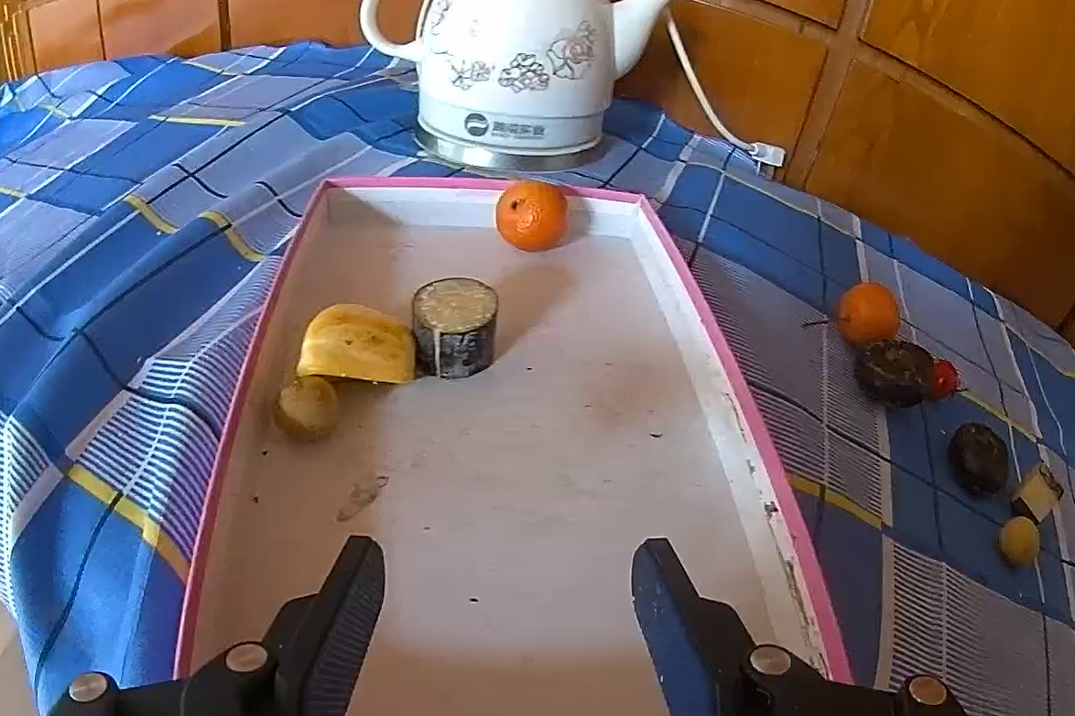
**If you measured both the small yellow-green round fruit at (307, 407) and the round orange mandarin, which would turn out narrower? Answer in JSON.**
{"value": "small yellow-green round fruit"}

**quick one: does the small yellow-green round fruit at (307, 407) move right or left to get to the round orange mandarin? Answer in JSON.**
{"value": "right"}

**With respect to the camera, is the round orange mandarin moved farther or closer when it's brought to the small yellow-green round fruit at (307, 407)? Answer in JSON.**
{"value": "closer"}

**With respect to the round orange mandarin, does the small yellow-green round fruit at (307, 407) appear down or up in the frame? Answer in JSON.**
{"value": "down"}

